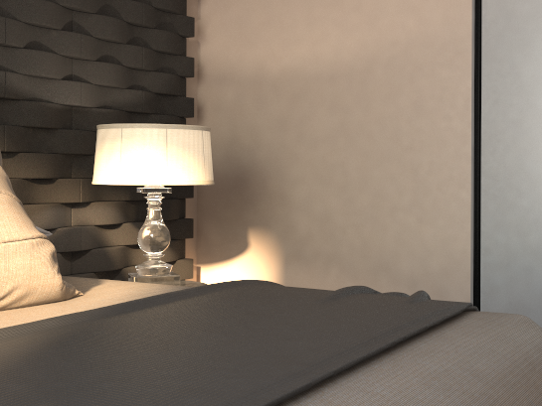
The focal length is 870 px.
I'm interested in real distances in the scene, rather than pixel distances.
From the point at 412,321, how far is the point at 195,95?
9.70ft

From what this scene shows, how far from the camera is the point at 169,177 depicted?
3.32m

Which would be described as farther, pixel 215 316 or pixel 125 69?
pixel 125 69

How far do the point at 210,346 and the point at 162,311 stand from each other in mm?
368

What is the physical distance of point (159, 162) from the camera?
3308 millimetres

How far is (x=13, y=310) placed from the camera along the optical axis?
2.02 metres

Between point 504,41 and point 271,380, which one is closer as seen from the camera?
point 271,380

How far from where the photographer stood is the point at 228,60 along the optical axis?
4.49 m

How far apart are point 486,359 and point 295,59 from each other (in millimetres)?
2806

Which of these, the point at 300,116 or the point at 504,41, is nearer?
the point at 504,41

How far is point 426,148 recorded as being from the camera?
3952 millimetres

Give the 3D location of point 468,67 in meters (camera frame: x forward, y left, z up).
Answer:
(3.83, -0.89, 0.61)

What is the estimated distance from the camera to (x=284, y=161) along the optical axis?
14.2ft

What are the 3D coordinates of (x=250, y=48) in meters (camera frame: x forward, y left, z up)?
(4.42, 0.10, 0.78)

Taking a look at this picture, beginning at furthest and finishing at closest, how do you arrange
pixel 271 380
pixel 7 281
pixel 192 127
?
1. pixel 192 127
2. pixel 7 281
3. pixel 271 380

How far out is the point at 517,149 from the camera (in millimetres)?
3785

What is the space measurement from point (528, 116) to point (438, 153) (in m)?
0.44

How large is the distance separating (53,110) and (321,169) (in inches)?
50.7

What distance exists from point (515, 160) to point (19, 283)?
96.5 inches

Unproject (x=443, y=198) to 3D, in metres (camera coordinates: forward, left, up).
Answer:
(3.92, -0.78, 0.02)

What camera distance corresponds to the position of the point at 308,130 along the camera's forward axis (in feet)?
14.0

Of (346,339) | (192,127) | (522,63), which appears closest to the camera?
(346,339)

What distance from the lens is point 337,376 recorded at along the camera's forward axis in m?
1.43
